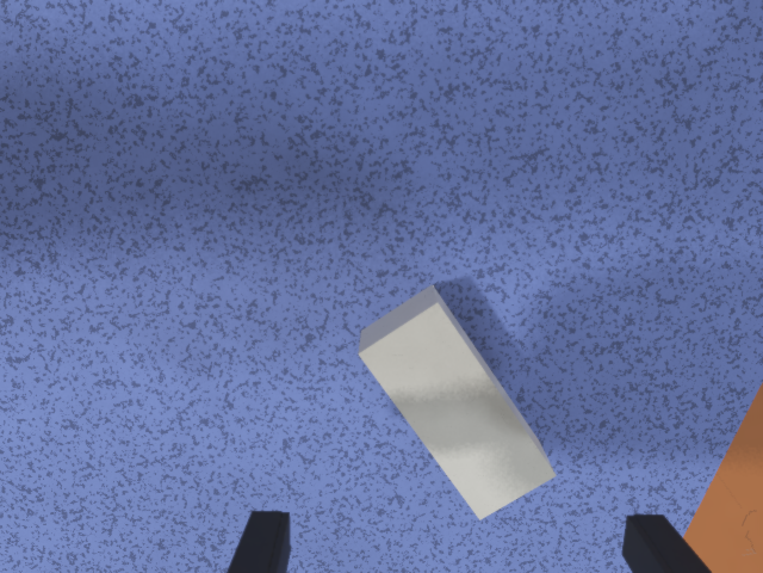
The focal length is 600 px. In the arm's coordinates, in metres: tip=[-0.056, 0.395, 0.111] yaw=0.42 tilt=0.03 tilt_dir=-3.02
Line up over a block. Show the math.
Block: pixel (454, 402)
Going straight down, the gripper lands at: (443, 450)
Offset right in the image ≈ 0.002 m
Offset up in the image ≈ 0.017 m
Image right, in the arm's axes = (cos(yaw), sin(yaw)) = (cos(0.42), sin(0.42)) = (0.913, 0.408)
Image up, in the arm's axes = (-sin(yaw), cos(yaw)) = (-0.408, 0.913)
Move = offset right × image right + offset up × image up = 0.002 × (0.913, 0.408) + 0.017 × (-0.408, 0.913) = (-0.005, 0.016) m
Target = tip + move = (-0.056, 0.395) + (-0.005, 0.016) = (-0.061, 0.411) m
Length of the move = √((-0.005)² + 0.016²) = 0.017 m
Lined up to begin with (within 0.02 m)? 0.017 < 0.02, so yes
